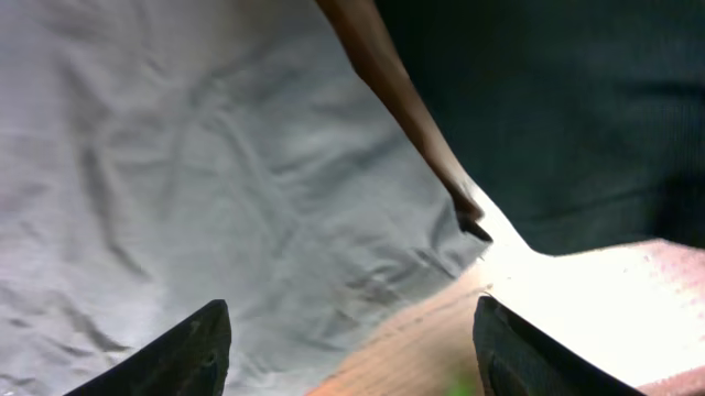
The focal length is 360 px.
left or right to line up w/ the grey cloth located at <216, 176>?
Left
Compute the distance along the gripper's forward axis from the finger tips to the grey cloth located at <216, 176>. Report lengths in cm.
7.5 cm
